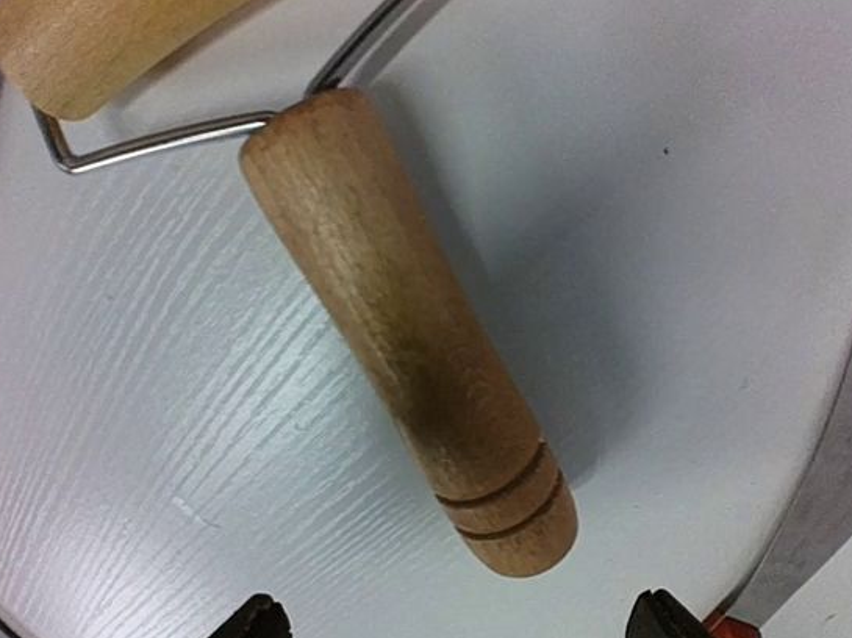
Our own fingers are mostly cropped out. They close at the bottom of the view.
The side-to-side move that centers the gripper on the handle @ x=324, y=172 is 3 cm left.
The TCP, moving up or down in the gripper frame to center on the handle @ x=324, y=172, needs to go 8 cm up.
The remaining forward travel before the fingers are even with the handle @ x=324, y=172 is 3 cm.
